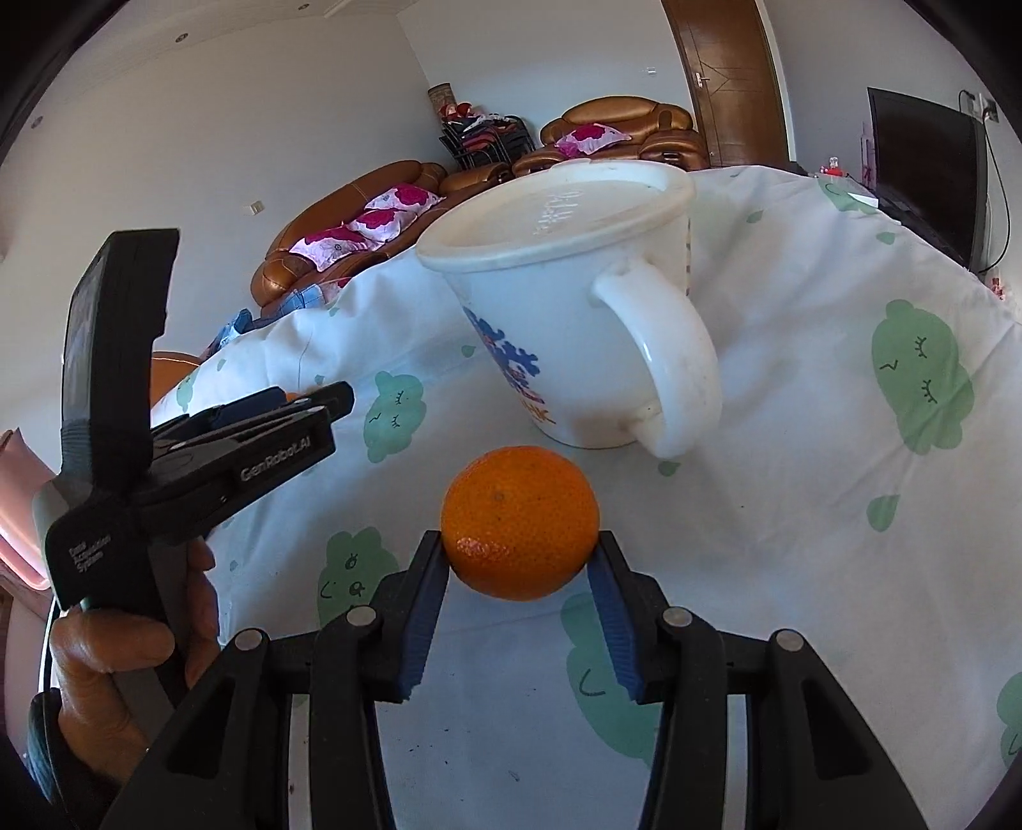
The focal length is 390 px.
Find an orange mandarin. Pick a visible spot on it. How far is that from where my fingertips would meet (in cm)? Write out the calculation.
Where the fingertips would meet: at (518, 547), depth ≈ 12.9 cm
Orange mandarin: at (521, 521), depth ≈ 10.0 cm
Ahead = object depth − fingertip depth = 10.0 − 12.9 = -2.9 cm
Right of the fingertips ≈ 0.1 cm
Down from the fingertips ≈ -1.5 cm
Distance = √(ahead² + right² + down²) = √((-2.9)² + 0.1² + (-1.5)²) = 3.3 cm
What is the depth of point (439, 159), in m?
3.266
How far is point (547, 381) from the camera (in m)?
0.134
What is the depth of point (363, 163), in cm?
260.2
